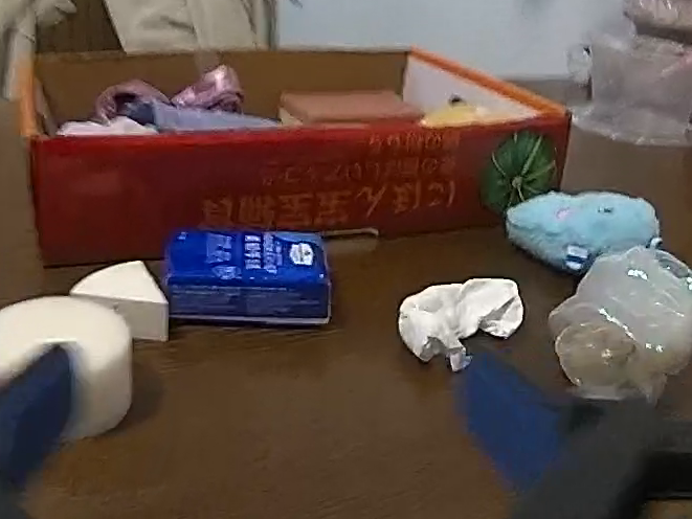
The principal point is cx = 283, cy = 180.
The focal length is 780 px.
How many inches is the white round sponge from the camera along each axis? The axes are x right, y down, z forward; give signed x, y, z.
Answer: (-2.4, 3.0, 10.2)
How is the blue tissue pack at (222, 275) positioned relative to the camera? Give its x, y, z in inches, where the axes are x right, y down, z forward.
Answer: (-0.9, 2.0, 13.5)
